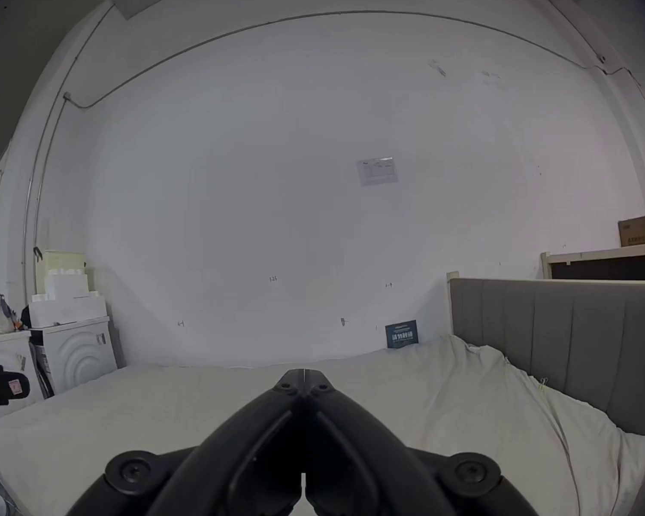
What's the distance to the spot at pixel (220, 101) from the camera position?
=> About 1.403 m
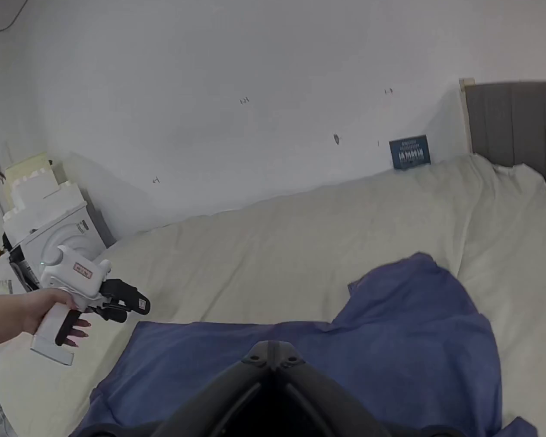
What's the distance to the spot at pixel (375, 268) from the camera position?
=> About 0.395 m
